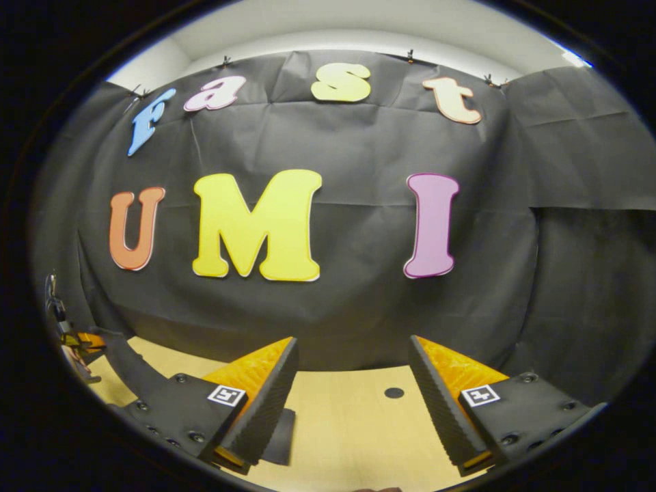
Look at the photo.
Estimate the camera's range to the spot at [214, 211].

55.8cm

What's the depth of the spot at [395, 319] in this frame?

59.6cm

What's the spatial distance between the spot at [214, 211] and the spot at [395, 319]?

63.7cm

What's the depth of the spot at [318, 382] in this frame?

56.0cm

